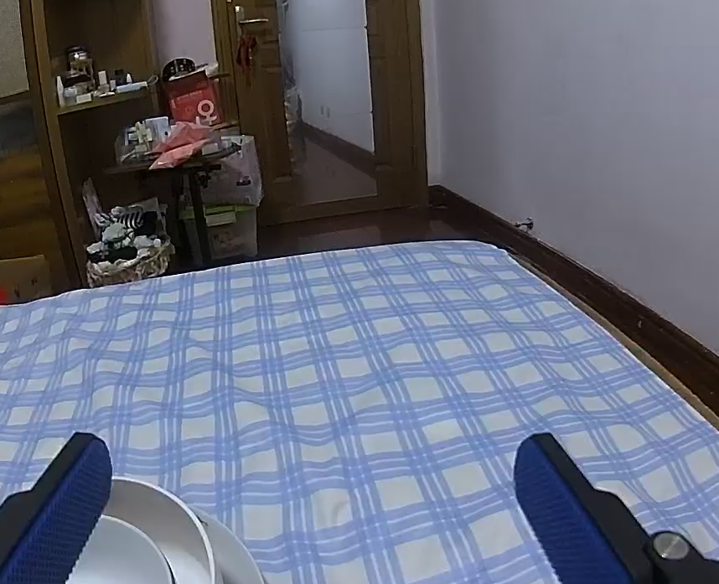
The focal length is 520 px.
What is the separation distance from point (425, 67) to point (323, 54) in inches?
18.70

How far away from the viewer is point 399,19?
2.102m

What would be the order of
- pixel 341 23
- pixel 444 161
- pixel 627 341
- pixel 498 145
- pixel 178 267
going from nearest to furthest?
pixel 627 341
pixel 178 267
pixel 498 145
pixel 341 23
pixel 444 161

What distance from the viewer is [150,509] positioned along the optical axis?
264mm

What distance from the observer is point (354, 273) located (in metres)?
0.678

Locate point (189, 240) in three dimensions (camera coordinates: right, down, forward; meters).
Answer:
(-0.598, -0.182, 1.757)

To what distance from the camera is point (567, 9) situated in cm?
130.4

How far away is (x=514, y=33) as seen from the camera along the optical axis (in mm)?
1603

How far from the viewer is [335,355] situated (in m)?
0.507

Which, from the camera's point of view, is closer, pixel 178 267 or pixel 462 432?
pixel 462 432

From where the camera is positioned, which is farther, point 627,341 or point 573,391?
point 627,341

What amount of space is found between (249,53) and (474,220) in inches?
47.02

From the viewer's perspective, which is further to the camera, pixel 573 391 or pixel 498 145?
pixel 498 145

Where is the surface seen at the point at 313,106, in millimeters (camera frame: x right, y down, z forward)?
(-196, -834, 2219)

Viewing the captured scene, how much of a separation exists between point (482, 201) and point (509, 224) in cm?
24.3

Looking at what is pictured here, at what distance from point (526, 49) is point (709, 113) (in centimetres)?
77.2

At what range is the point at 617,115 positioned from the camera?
124.8 centimetres

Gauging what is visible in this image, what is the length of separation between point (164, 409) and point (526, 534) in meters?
0.321

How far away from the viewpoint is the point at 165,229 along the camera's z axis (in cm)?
175.2

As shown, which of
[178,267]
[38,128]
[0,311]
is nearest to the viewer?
[0,311]

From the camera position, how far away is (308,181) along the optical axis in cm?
236.3

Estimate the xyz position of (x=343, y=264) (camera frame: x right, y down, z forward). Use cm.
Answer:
(-2.1, -3.8, 71.5)

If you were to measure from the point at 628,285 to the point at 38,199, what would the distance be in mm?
1844
